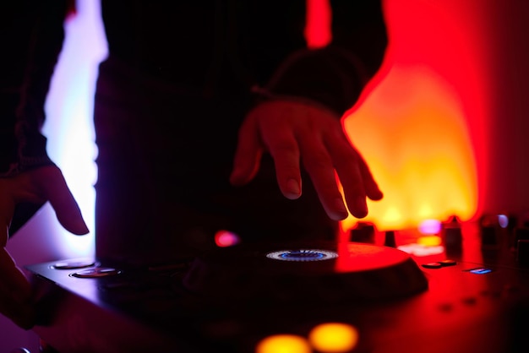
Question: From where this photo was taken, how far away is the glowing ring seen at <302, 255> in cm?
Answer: Along the camera's viewing axis, the glowing ring seen at <302, 255> is 55.0 centimeters out.

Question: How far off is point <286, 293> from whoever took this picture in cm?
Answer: The distance between the lens and point <286, 293> is 46.1 centimeters.

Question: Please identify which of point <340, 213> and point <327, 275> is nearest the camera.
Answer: Comparing how far point <340, 213> and point <327, 275> are from the camera, the nearer is point <327, 275>.

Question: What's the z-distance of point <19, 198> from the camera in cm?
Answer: The depth of point <19, 198> is 63.0 centimeters.

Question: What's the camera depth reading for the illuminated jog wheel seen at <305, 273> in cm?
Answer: The illuminated jog wheel seen at <305, 273> has a depth from the camera of 47.5 centimeters.

